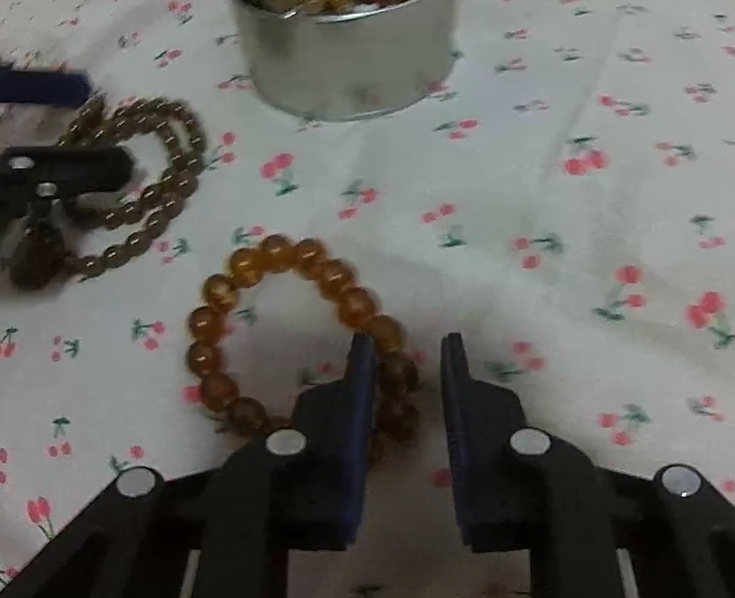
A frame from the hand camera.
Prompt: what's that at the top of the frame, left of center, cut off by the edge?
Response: a round silver metal container

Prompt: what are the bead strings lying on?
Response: a white cherry-print cloth

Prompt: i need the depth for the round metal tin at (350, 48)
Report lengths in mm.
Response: 155

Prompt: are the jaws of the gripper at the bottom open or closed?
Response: open

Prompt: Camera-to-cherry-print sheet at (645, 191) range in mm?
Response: 134

